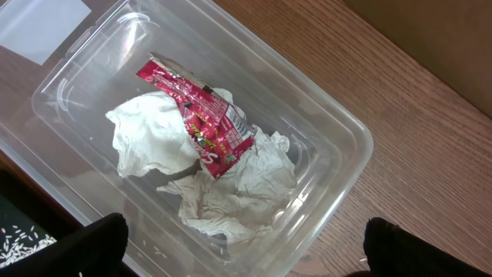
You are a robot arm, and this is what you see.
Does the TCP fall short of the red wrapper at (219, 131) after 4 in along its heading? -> yes
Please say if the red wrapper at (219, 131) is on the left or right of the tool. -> I'm going with left.
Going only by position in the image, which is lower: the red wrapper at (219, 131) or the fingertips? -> In the image, the fingertips appear lower than the red wrapper at (219, 131).
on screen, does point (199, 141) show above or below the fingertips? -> Point (199, 141) appears above the fingertips in the frame.
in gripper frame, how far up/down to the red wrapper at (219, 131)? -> It's 1.2 in down.
